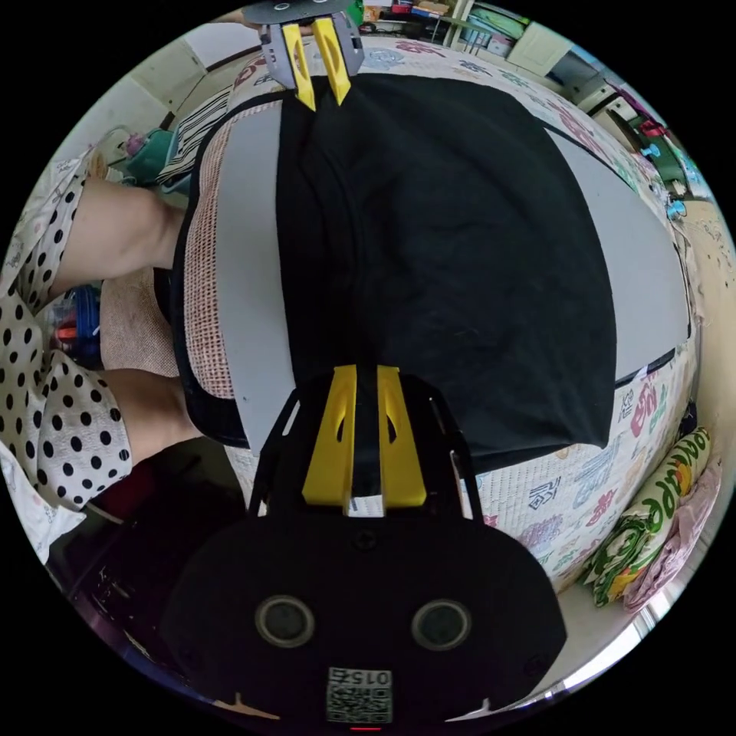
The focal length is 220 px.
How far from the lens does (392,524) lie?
4.9cm

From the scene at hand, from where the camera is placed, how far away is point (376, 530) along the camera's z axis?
4.8 centimetres
